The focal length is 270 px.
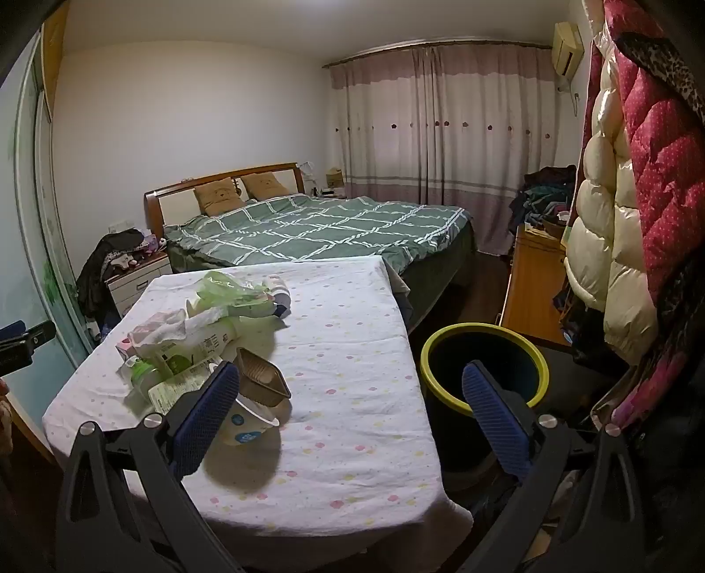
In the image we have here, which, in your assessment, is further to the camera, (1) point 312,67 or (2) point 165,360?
(1) point 312,67

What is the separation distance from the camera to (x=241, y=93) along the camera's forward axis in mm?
2238

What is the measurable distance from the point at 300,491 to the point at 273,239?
1.54m

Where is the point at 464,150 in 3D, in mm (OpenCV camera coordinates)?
(1254, -1515, 2495)

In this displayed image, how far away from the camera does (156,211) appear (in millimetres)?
1868

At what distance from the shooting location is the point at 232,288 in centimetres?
38.3

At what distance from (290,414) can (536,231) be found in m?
1.94

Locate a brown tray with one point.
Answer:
(264, 381)

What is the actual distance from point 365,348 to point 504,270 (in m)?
2.54

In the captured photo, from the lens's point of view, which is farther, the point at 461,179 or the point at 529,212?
the point at 461,179

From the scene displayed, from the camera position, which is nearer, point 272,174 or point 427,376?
point 427,376

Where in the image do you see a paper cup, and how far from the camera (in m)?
(247, 425), 0.218 m

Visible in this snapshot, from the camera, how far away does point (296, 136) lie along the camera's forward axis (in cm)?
302.0

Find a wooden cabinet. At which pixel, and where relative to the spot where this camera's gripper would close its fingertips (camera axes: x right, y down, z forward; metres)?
(528, 282), offset (0.714, -0.062, 0.783)

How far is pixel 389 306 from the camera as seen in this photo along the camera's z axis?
48.4cm

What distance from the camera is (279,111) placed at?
270.3cm

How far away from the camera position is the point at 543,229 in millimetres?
1542

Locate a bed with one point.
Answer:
(317, 229)

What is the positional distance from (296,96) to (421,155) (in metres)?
1.79

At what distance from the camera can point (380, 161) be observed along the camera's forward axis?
3.13m

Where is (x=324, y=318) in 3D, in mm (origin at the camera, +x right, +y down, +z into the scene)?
(-43, 51, 463)
